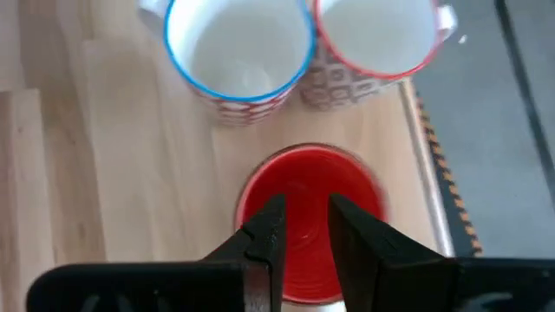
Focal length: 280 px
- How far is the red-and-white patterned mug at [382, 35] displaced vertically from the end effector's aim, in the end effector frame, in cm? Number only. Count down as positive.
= -6.6
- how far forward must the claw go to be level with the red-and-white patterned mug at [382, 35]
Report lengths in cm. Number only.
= 10.5
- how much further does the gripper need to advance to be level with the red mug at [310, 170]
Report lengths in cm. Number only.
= 6.4
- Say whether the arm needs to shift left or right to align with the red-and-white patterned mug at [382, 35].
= right
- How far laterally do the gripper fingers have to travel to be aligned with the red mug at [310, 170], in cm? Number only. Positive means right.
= 0.6
